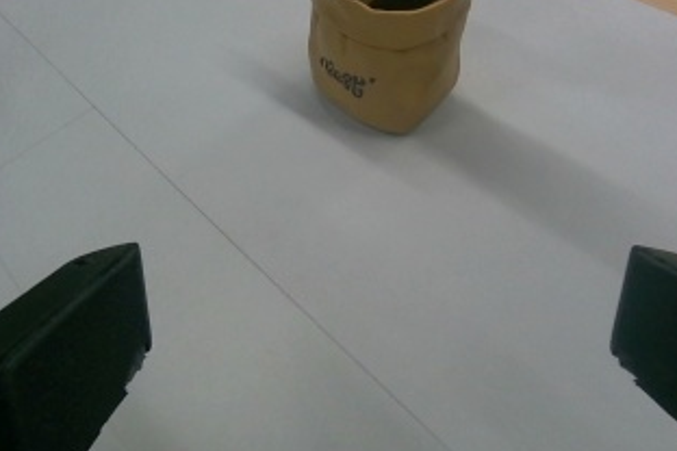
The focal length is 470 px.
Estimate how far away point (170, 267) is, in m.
0.234
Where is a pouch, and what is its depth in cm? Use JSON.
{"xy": [387, 57], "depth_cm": 22.0}
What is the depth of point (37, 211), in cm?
25.9
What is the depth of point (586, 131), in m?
0.257
